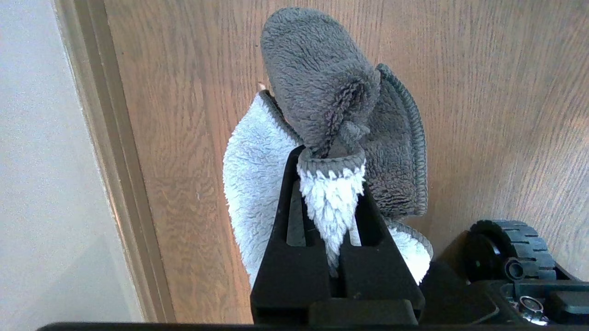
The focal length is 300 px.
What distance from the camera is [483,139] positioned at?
0.475 m

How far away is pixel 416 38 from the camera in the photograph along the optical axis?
41.5cm

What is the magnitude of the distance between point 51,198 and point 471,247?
617 millimetres

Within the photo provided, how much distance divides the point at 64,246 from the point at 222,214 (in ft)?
0.747

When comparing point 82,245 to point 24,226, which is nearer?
point 24,226

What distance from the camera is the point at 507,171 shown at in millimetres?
497

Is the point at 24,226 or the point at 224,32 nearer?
the point at 24,226

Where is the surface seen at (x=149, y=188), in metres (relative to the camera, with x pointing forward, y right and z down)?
(0.506, -0.243, 0.029)

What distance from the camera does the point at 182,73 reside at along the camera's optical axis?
42.9cm

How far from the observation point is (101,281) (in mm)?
429

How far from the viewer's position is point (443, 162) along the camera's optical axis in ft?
1.613

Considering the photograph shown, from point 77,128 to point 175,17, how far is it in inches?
7.51

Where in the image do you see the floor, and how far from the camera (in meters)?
(183, 138), 0.470 meters

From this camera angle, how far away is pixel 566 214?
0.529 m

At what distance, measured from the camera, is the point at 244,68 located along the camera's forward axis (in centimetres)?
42.9

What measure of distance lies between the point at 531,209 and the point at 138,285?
697 mm

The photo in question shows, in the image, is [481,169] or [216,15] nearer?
[216,15]

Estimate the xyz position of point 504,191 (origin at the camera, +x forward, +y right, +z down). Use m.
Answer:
(0.513, 0.364, 0.035)
